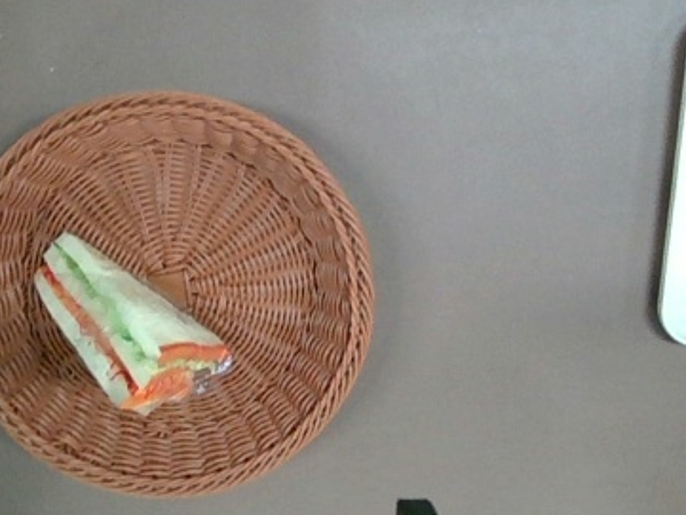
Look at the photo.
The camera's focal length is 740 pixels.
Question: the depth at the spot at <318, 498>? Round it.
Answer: ~61 centimetres

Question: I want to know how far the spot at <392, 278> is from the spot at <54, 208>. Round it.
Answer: ~26 centimetres

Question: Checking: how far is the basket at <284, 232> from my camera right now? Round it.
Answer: ~55 centimetres

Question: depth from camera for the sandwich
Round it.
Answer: ~46 centimetres

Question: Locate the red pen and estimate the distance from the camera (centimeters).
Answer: no red pen visible

